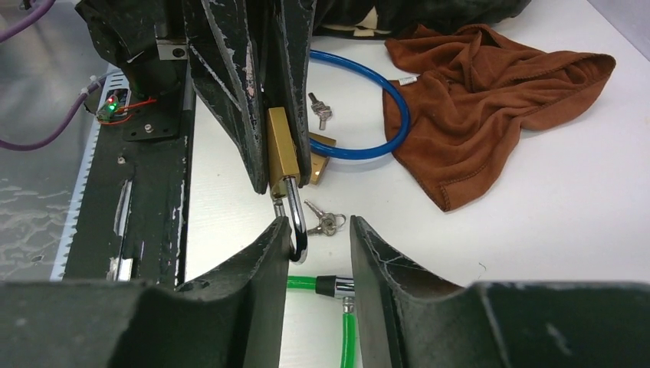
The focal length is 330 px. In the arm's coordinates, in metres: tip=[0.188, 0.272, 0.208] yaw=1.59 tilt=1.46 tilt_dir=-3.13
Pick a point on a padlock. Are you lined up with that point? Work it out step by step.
Padlock: at (280, 149)
Spot straight below the gripper: (317, 314)
Gap right in the picture ~ -0.017 m
Gap up in the picture ~ 0.020 m
Picture right, in the arm's axes = (cos(yaw), sin(yaw)) = (cos(1.59), sin(1.59)) = (-0.019, 1.000)
Picture up, in the arm's axes = (-sin(yaw), cos(yaw)) = (-1.000, -0.019)
Move = gap right * picture right + gap up * picture up = -0.017 * (-0.019, 1.000) + 0.020 * (-1.000, -0.019) = (-0.020, -0.017) m
New position = tip + move = (0.188, 0.272) + (-0.020, -0.017) = (0.168, 0.255) m
Length of the move = sqrt((-0.020)**2 + (-0.017)**2) = 0.026 m
Lined up (within 0.02 m)? 0.026 >= 0.02, so no
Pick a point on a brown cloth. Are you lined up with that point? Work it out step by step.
Brown cloth: at (490, 100)
Spot straight below the gripper: (317, 314)
Gap right in the picture ~ 0.223 m
Gap up in the picture ~ 0.257 m
Picture right, in the arm's axes = (cos(yaw), sin(yaw)) = (cos(1.59), sin(1.59)) = (-0.019, 1.000)
Picture up, in the arm's axes = (-sin(yaw), cos(yaw)) = (-1.000, -0.019)
Move = gap right * picture right + gap up * picture up = 0.223 * (-0.019, 1.000) + 0.257 * (-1.000, -0.019) = (-0.261, 0.218) m
New position = tip + move = (0.188, 0.272) + (-0.261, 0.218) = (-0.073, 0.490) m
Length of the move = sqrt((-0.261)**2 + 0.218**2) = 0.340 m
Lined up (within 0.02 m)? 0.340 >= 0.02, so no
